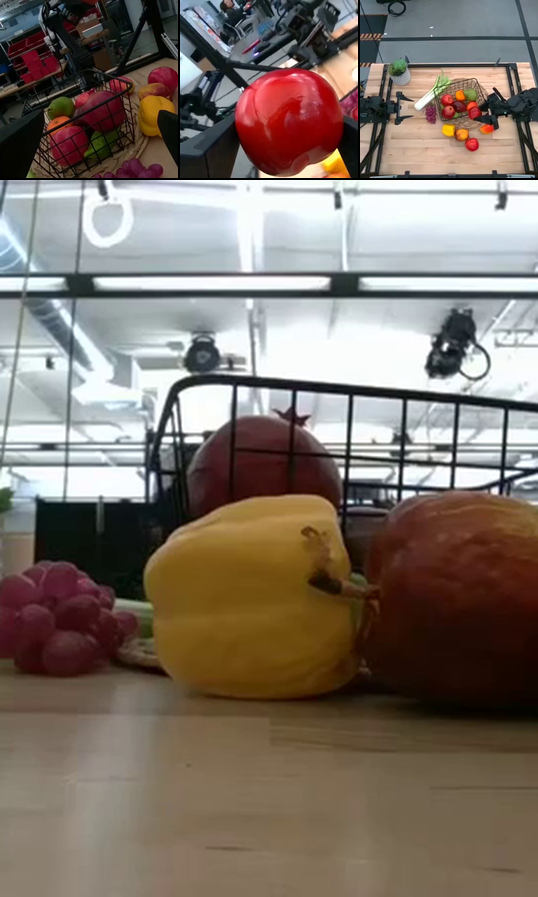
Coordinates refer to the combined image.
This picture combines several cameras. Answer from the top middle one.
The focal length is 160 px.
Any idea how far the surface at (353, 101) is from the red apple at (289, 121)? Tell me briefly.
They're about 40.3 cm apart.

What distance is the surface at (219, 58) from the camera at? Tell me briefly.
That's 64.4 cm.

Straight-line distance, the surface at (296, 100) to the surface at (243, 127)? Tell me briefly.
~3.0 cm

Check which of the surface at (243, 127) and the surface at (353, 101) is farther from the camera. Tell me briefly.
The surface at (353, 101).

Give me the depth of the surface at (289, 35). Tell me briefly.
I'd estimate 96.9 cm.

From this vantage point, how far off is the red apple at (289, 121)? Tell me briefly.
7.3 cm from the camera.

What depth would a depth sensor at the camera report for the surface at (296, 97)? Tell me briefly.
7.5 cm from the camera.

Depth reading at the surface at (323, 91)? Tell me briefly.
7.9 cm from the camera.

